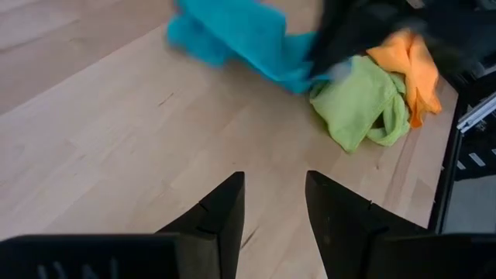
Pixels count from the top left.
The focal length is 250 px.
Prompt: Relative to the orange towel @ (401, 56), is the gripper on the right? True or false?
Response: False.

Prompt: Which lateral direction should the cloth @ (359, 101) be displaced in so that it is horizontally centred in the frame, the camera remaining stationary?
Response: left

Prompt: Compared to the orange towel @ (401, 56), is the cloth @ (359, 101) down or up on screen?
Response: down

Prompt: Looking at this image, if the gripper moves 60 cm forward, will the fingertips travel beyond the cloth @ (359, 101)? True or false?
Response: True.

